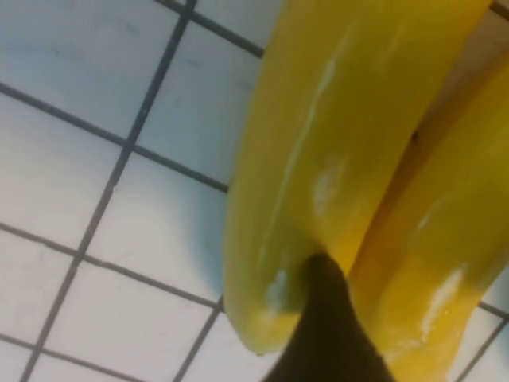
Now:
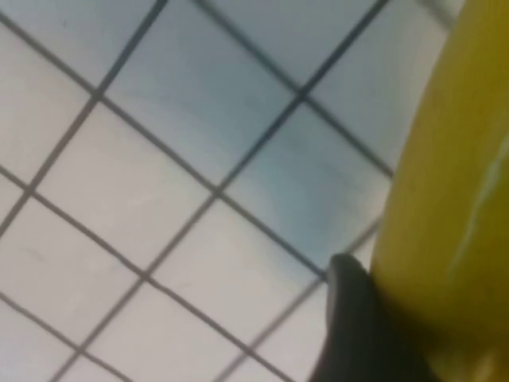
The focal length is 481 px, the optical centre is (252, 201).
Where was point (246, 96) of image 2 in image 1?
[124, 27]
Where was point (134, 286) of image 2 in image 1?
[63, 280]
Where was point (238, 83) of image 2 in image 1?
[108, 12]
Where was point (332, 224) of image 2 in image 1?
hidden
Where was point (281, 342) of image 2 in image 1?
hidden
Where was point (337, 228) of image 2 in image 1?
hidden
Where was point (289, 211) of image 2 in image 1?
[215, 154]
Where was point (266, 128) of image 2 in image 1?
[160, 61]
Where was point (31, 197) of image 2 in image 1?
out of view
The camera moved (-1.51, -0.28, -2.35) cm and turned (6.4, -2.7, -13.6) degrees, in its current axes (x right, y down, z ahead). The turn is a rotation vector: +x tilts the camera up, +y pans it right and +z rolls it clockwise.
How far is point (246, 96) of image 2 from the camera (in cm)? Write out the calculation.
In image 1: (124, 27)
Lens distortion: small
Corrected for the turn = (124, 27) rotated by (-6.4, 2.7, 13.6) degrees = (188, 65)
Parallax in x = 188 - 246 = -58 px
Pixels from centre = 188 - 252 = -64 px
Depth = (focal length * move right - pixels from centre * move ahead) / parallax = (481 * (-1.51) - (-64) * (-2.35)) / (-58) = (-726.31 - 150.4) / (-58) = -876.71 / (-58) = 15.1 cm
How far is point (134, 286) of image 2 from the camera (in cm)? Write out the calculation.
In image 1: (63, 280)
Lens distortion: small
Corrected for the turn = (63, 280) rotated by (-6.4, 2.7, 13.6) degrees = (66, 289)
Parallax in x = 66 - 134 = -68 px
Pixels from centre = 66 - 252 = -186 px
Depth = (focal length * move right - pixels from centre * move ahead) / parallax = (481 * (-1.51) - (-186) * (-2.35)) / (-68) = (-726.31 - 437.1) / (-68) = -1163.41 / (-68) = 17.1 cm
